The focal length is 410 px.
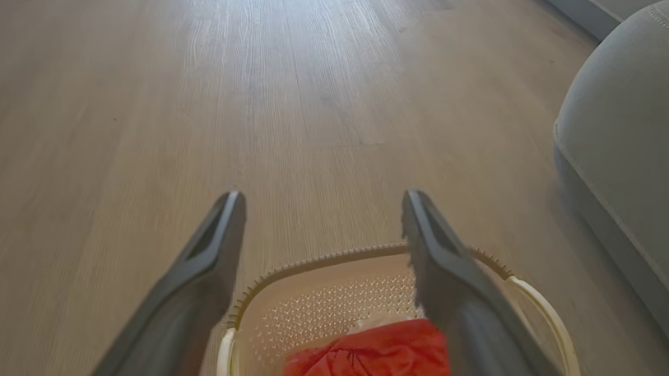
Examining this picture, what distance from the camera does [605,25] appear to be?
96.3 centimetres

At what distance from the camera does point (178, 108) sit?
0.837 metres

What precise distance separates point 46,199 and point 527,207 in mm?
804

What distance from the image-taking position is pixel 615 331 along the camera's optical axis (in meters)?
0.543

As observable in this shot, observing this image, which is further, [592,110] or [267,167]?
[267,167]

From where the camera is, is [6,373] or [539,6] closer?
[6,373]

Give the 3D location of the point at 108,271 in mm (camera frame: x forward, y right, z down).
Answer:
(589, -325, 120)

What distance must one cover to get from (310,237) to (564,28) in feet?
3.288

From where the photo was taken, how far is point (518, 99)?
88.0 centimetres

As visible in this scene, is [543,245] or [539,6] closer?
[543,245]

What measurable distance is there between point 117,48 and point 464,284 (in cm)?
115.4

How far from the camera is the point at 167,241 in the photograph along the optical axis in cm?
62.3

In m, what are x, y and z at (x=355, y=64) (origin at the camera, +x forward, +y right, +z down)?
(0.963, 0.048, -0.300)

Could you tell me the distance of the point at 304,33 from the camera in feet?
3.493

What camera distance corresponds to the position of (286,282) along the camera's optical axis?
424 millimetres

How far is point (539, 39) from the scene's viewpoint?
1070 mm

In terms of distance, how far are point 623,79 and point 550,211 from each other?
0.254 m
